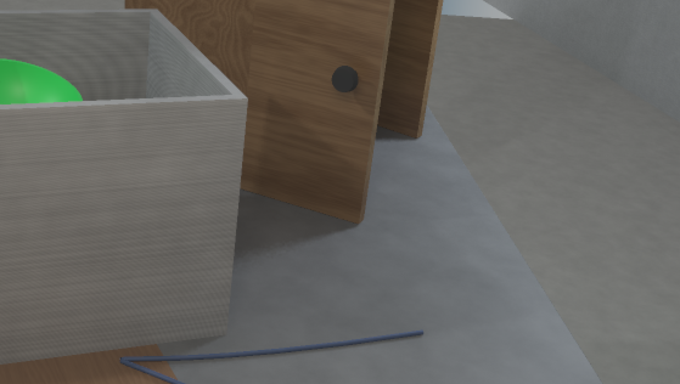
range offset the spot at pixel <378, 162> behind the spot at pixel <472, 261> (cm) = 22
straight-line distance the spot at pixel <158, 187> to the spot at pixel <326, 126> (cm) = 33
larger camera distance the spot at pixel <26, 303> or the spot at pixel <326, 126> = spot at pixel <326, 126>
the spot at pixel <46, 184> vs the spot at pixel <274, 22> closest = spot at pixel <46, 184>
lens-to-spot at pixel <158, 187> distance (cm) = 85
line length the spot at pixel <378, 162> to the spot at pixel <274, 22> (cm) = 28
